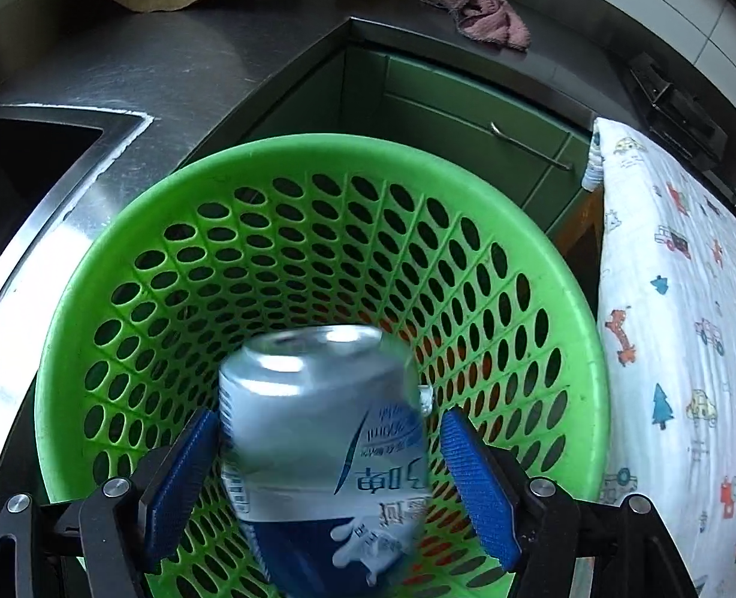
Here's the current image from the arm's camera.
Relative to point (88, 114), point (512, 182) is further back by 284mm.
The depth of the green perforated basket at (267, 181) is 200mm.
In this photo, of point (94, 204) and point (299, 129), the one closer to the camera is point (94, 204).
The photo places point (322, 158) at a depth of 200mm.
